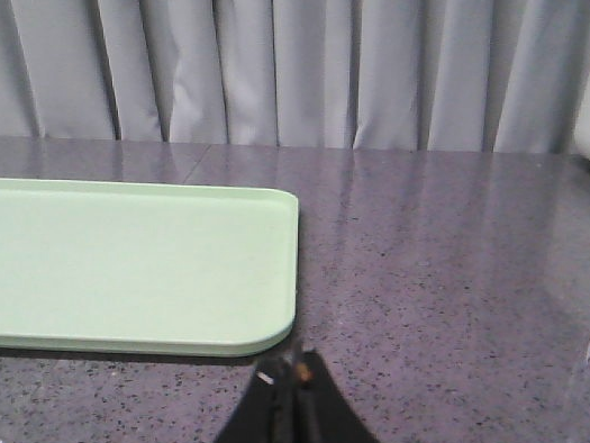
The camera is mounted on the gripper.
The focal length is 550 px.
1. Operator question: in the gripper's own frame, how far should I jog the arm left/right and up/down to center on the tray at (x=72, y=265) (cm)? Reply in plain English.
To line the gripper up with the tray at (x=72, y=265) in its own frame, it should move 14.6 centimeters left and 7.4 centimeters down.
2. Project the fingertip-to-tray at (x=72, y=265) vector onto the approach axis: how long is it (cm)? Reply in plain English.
Depth-wise, along the approach, the tray at (x=72, y=265) lies in front of the fingers by 25.2 centimeters.
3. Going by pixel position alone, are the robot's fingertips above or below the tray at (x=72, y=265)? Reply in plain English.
The robot's fingertips appear below the tray at (x=72, y=265) in the picture.
